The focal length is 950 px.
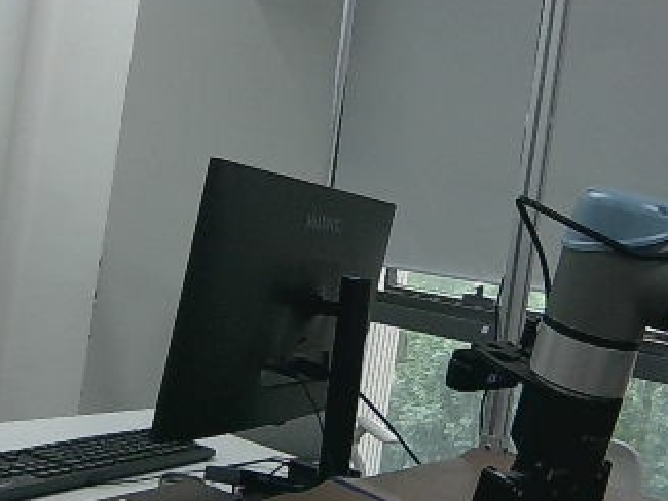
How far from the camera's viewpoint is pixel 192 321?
3.355 feet

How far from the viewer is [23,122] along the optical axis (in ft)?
8.17

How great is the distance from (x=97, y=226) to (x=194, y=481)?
1.32 m

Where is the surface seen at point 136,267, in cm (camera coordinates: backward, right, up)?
(-244.6, -50.9, -4.5)

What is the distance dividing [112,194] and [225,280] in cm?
135.5

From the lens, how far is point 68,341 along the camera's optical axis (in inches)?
93.10

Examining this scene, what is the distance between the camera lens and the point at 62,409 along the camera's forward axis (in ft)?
7.73

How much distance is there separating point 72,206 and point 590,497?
1.86m

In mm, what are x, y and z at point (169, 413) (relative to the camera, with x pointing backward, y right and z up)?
(-1026, -177, -176)

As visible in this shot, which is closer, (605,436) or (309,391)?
(605,436)

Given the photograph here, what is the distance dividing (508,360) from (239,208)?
404 mm

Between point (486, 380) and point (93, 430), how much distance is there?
0.95 m

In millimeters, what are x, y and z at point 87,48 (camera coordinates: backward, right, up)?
(-2402, -626, 514)

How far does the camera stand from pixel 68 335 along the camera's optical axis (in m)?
2.37

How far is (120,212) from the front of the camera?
7.794ft

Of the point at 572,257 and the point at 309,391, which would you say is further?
the point at 309,391

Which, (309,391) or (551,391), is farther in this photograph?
(309,391)

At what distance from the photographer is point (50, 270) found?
2.41 metres

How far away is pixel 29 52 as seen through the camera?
249.8 cm

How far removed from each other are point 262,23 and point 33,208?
0.84m

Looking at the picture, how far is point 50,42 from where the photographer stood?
246.5 centimetres
